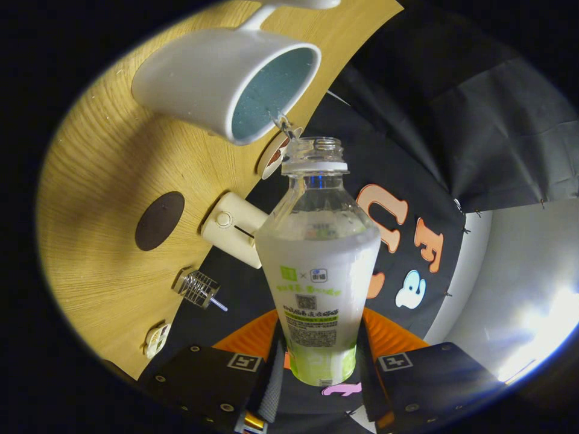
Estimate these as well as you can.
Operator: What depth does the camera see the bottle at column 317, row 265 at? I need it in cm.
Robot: 7.1
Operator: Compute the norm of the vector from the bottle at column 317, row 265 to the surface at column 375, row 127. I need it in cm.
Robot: 110.3
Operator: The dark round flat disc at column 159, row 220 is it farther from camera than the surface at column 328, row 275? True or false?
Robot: True.
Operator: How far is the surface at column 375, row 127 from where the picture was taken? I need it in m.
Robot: 0.898
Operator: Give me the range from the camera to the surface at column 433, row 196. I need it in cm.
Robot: 98.6
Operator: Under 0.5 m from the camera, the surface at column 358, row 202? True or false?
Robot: False.
